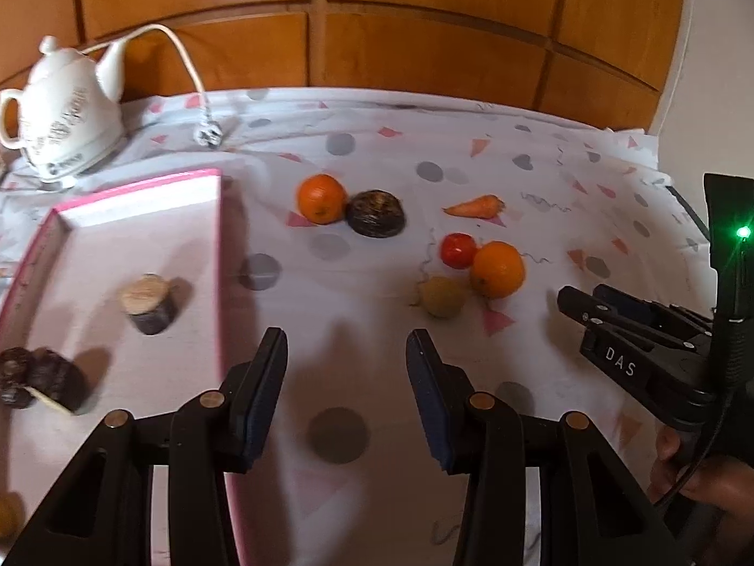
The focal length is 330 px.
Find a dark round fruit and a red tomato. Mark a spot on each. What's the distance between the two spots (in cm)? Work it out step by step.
Dark round fruit: pixel (373, 214), depth ≈ 24.9 cm
Red tomato: pixel (457, 248), depth ≈ 23.2 cm
Gap in the image plane ≈ 6.5 cm
Depth gap = 24.9 − 23.2 = 1.7 cm
Total distance = √(gap in the image plane² + depth gap²) = √(6.5² + 1.7²) = 6.7 cm
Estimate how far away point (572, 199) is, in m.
0.33
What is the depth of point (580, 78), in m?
0.43
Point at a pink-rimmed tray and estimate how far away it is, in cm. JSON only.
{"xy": [94, 243], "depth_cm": 23.1}
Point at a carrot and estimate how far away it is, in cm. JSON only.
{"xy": [487, 206], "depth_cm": 28.2}
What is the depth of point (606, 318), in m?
0.13
